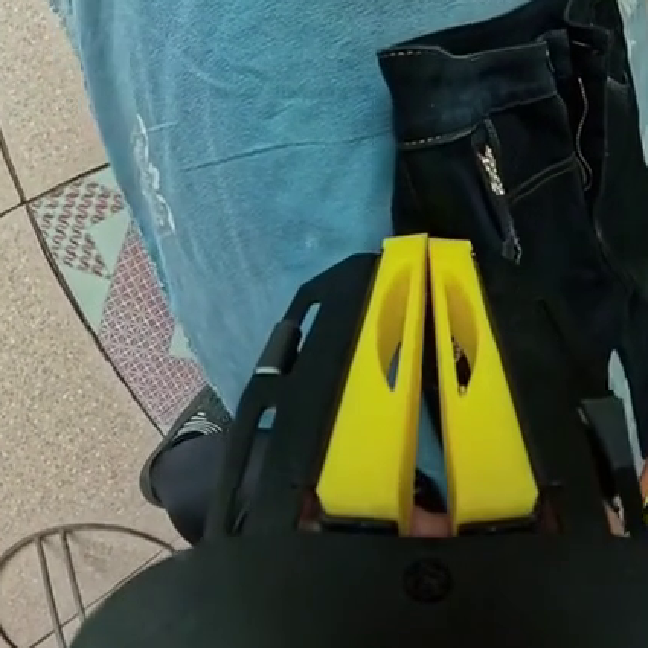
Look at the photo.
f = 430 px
* **distance from camera to the spot at pixel (331, 162):** 24cm
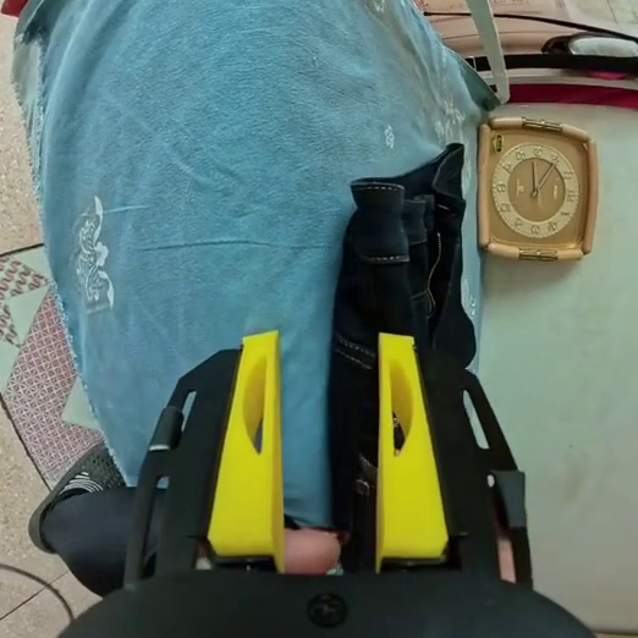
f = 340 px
* **distance from camera to the spot at pixel (515, 141):** 98cm
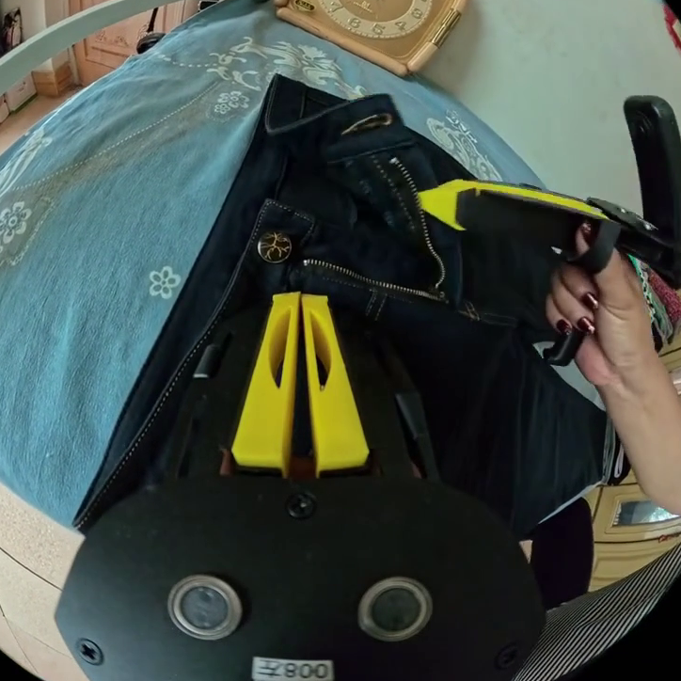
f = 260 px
* **distance from camera to the spot at pixel (143, 174):** 19cm
